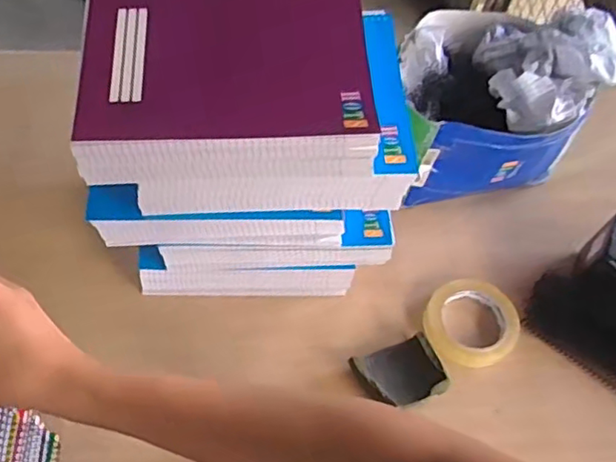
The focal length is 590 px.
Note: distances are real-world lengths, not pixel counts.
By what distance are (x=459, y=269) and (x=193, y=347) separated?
13.90 inches

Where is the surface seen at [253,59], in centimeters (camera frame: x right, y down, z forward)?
(-5.2, -14.9, 56.1)

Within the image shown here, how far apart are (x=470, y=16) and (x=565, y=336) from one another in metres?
0.41

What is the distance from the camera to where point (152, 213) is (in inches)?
22.22

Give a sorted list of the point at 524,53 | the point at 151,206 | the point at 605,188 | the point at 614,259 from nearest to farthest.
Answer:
the point at 151,206
the point at 614,259
the point at 524,53
the point at 605,188

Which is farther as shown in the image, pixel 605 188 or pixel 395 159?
pixel 605 188

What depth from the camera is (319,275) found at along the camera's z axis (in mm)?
711

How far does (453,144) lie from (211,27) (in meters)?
0.31

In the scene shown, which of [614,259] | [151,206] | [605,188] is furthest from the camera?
[605,188]

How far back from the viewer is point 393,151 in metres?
0.56

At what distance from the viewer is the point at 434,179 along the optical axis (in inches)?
30.73

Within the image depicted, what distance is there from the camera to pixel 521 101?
75.6cm

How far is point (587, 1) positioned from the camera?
5.487 feet

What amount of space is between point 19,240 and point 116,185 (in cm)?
33.7

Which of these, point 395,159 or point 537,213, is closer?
point 395,159

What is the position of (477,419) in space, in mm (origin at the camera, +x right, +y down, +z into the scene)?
(189, 215, 661)

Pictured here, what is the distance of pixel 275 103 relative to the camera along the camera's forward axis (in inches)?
20.81

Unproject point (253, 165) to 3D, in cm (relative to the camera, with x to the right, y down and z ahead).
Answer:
(-5.1, -5.4, 52.8)

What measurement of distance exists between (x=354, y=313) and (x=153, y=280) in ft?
0.83

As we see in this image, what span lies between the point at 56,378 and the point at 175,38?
360mm

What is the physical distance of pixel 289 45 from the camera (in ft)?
1.89

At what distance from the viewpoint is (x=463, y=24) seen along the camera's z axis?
827 mm
